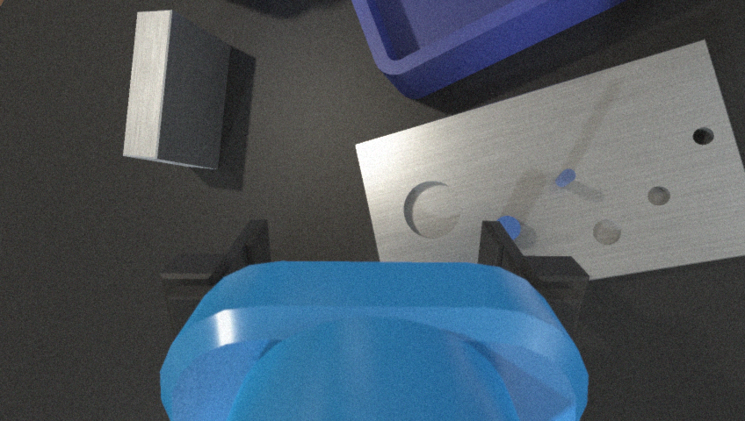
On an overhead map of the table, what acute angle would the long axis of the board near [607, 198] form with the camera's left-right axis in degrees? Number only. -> 13
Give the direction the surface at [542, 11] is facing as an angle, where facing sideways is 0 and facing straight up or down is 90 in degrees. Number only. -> 0
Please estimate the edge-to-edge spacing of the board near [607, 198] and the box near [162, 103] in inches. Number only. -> 4
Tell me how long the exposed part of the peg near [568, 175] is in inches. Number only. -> 1
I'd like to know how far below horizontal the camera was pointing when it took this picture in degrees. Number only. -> 71
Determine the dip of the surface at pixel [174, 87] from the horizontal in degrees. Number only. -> 90
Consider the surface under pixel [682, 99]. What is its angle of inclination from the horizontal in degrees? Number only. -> 0
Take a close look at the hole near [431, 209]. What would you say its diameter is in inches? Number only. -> 1
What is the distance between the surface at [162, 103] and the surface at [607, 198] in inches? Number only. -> 9
